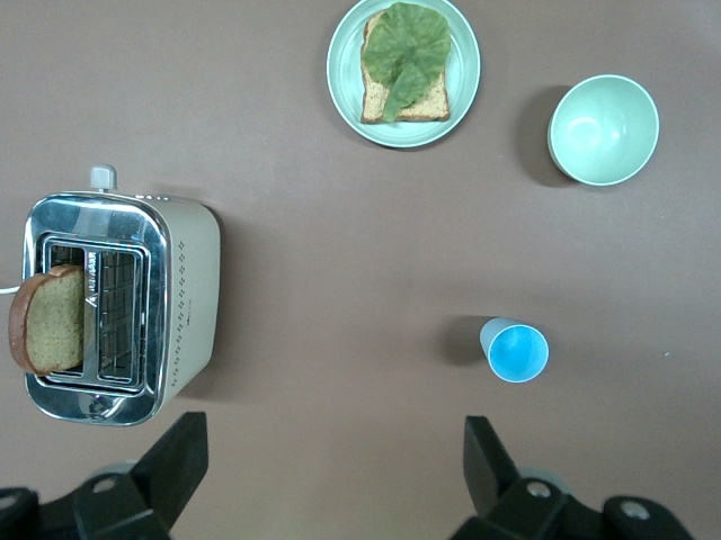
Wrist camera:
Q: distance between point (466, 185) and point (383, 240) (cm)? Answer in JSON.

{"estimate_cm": 13.9}

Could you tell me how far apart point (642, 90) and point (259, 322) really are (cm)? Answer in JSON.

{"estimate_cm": 59.0}

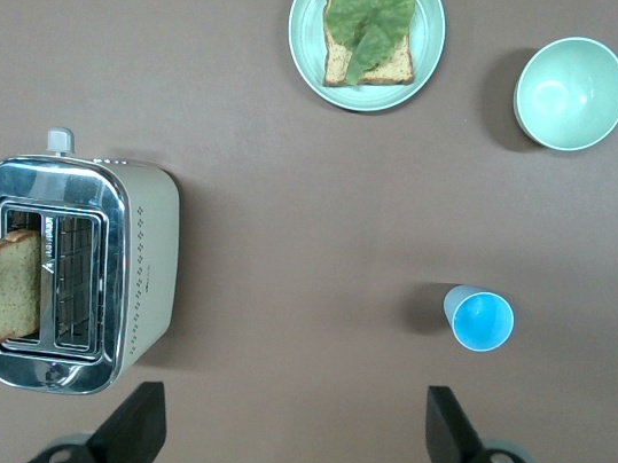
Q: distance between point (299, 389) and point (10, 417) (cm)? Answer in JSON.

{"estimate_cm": 44.2}

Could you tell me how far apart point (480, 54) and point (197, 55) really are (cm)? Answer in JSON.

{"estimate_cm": 37.7}

